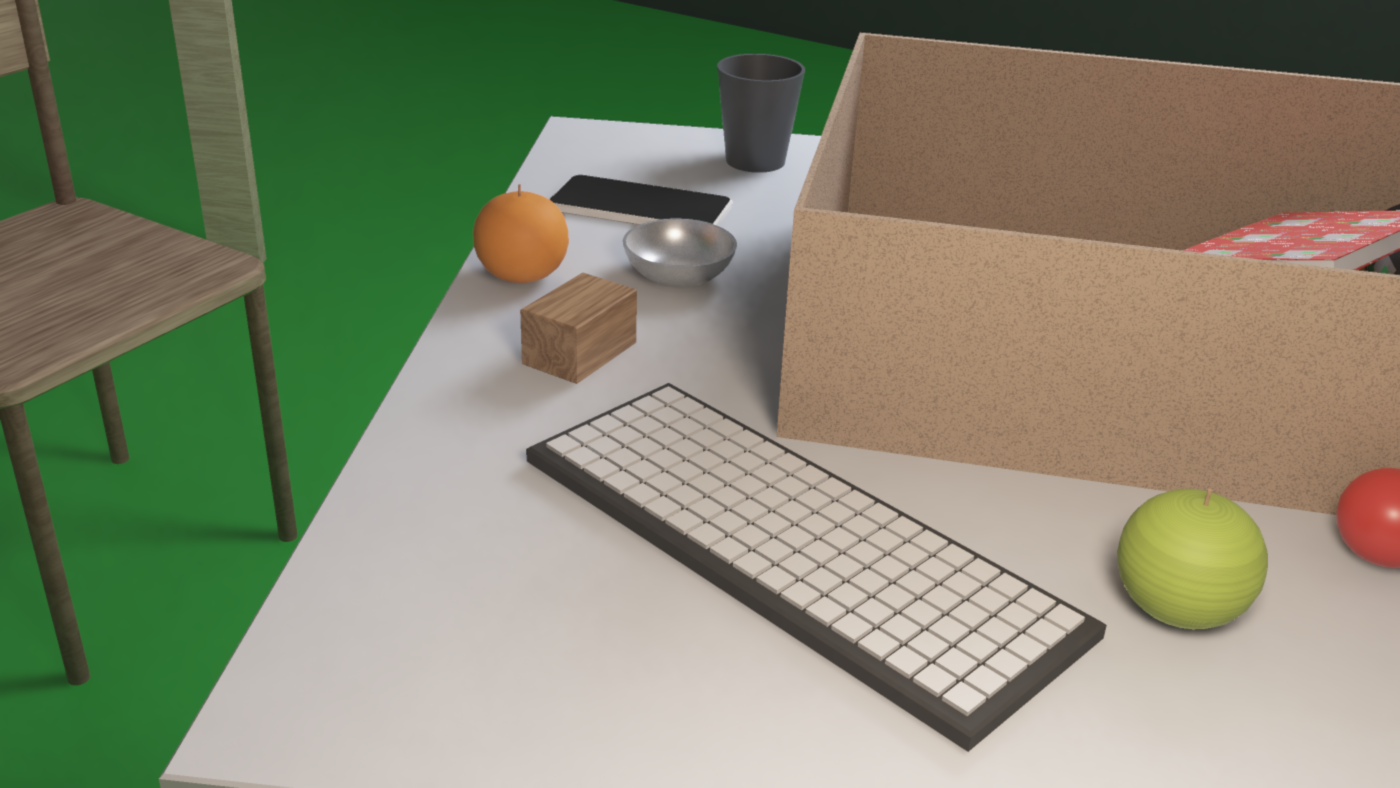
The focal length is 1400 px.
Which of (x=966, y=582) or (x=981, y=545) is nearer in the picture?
(x=966, y=582)

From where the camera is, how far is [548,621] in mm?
794

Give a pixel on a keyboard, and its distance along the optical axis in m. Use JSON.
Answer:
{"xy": [824, 560], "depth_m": 0.824}

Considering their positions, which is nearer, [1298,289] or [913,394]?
[1298,289]

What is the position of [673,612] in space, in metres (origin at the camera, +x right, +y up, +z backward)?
(-0.015, -0.125, -0.805)

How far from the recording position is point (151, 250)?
1.950 metres

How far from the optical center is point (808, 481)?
894 mm

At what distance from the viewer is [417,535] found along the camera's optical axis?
2.818 ft

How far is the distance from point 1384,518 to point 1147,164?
0.474 meters

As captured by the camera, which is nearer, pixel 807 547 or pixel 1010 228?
pixel 807 547

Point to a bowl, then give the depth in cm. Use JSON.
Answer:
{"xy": [679, 250], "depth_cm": 120.4}

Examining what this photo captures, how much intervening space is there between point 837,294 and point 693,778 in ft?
1.126

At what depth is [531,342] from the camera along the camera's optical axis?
1.028 metres

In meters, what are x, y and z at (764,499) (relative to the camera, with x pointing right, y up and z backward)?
(0.040, -0.066, -0.876)

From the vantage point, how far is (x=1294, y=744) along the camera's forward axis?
28.81 inches

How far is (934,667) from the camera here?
2.453 ft

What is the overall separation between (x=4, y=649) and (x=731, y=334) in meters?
1.334

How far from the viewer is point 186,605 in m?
2.008

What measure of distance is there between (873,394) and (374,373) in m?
1.800
